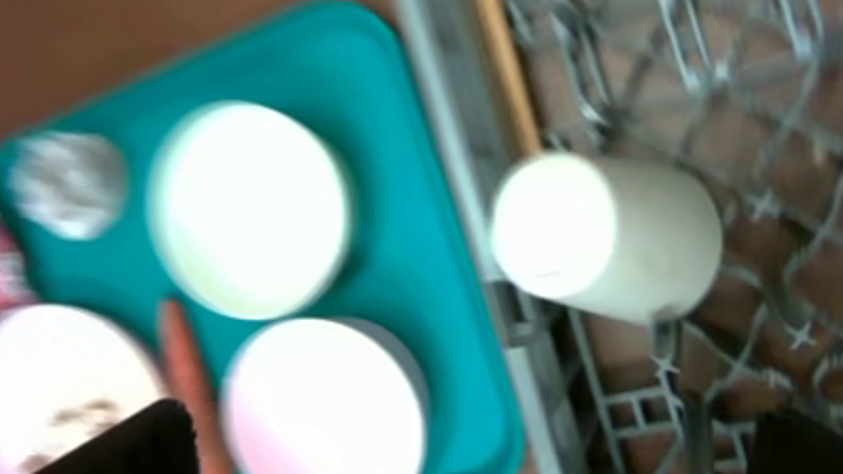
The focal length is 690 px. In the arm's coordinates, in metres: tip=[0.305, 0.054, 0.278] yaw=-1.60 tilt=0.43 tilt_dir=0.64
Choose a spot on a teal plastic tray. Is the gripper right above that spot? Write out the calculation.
Teal plastic tray: at (314, 64)
Spot straight below the gripper: (596, 245)
Error right in the picture ~ -0.180 m
Error up in the picture ~ 0.080 m
Picture right, in the arm's axes = (cos(yaw), sin(yaw)) = (cos(-1.60), sin(-1.60)) = (-0.029, -1.000)
Picture up, in the arm's axes = (-sin(yaw), cos(yaw)) = (1.000, -0.029)
Move = error right * picture right + error up * picture up = -0.180 * (-0.029, -1.000) + 0.080 * (1.000, -0.029) = (0.085, 0.178) m
Goal = tip + move = (0.305, 0.054) + (0.085, 0.178) = (0.390, 0.232) m
Distance to move = sqrt(0.085**2 + 0.178**2) = 0.197 m
Lined up (within 0.02 m)? 0.197 >= 0.02, so no
